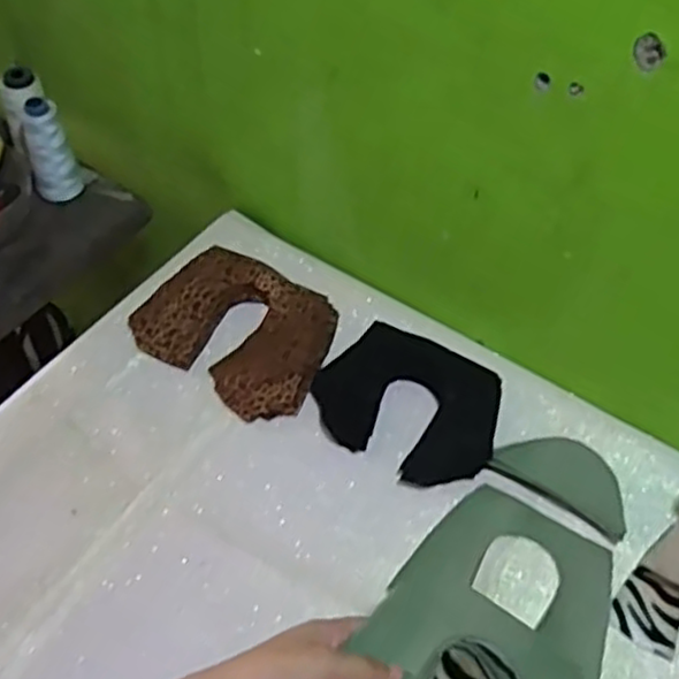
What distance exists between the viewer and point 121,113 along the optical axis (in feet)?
2.827

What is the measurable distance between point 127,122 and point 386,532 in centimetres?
53.1

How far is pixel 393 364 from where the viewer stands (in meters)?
0.702

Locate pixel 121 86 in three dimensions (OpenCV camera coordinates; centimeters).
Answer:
(-23.1, -26.9, 83.2)

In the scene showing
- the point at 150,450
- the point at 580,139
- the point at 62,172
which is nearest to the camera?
the point at 580,139

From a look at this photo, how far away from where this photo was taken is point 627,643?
578 millimetres

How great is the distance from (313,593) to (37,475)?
0.793ft

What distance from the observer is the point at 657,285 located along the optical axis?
572mm

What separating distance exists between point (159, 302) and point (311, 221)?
168 millimetres

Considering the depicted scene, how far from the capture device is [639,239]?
22.08 inches

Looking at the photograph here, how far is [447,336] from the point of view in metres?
0.747

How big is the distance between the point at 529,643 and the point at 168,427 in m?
0.346

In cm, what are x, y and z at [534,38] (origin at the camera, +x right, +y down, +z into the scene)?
(13.1, -20.2, 50.8)

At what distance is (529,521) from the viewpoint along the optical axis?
2.103 ft

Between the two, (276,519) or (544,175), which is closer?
(544,175)

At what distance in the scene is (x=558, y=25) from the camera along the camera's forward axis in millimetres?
491

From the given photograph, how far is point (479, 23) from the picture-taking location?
1.730 feet

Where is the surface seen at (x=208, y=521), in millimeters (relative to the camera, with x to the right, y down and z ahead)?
(-103, 145, 639)

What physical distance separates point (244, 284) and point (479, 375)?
0.238m

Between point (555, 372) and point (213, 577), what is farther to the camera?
point (555, 372)

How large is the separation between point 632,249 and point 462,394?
19.6 cm

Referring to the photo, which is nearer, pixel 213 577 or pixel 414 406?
pixel 213 577

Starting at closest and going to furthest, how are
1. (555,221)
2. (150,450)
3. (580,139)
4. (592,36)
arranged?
1. (592,36)
2. (580,139)
3. (555,221)
4. (150,450)
